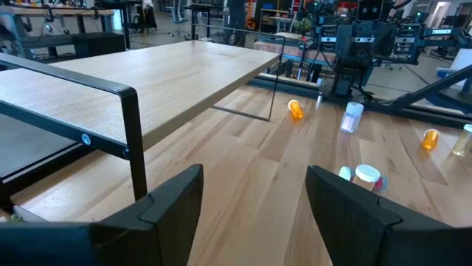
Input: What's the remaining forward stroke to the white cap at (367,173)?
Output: About 160 millimetres, forward only.
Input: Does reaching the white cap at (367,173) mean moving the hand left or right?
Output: Should be right.
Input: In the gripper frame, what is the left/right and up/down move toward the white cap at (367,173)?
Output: Move the gripper 148 millimetres to the right and 87 millimetres down.
